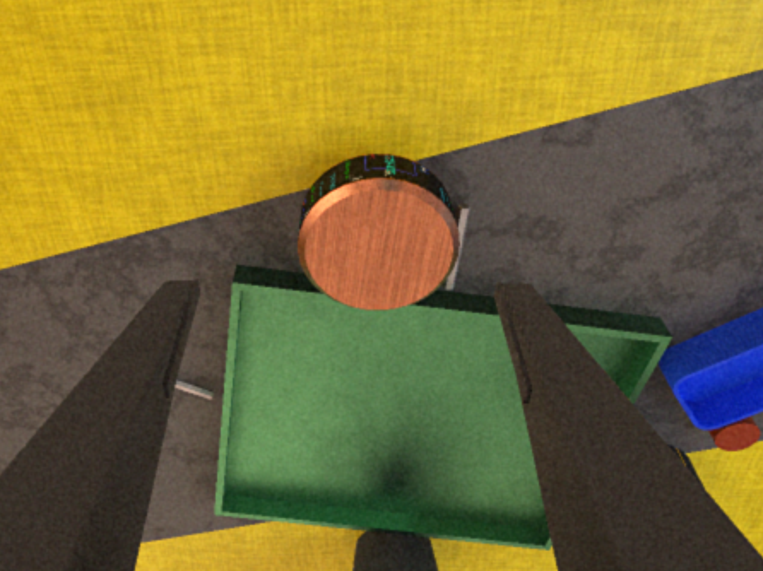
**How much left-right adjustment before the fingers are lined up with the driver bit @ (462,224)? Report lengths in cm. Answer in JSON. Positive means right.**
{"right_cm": 6.6}

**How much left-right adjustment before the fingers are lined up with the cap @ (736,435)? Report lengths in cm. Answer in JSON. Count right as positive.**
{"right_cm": 26.1}

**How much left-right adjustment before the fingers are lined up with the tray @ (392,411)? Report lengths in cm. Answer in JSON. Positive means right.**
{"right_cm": 3.7}

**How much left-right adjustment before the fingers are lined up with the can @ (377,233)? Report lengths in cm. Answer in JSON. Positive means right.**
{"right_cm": 1.7}

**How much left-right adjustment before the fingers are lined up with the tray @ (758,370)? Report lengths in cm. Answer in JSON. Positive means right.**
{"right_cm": 26.9}

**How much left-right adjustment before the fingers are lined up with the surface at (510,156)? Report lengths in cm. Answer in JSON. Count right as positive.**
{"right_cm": 8.8}

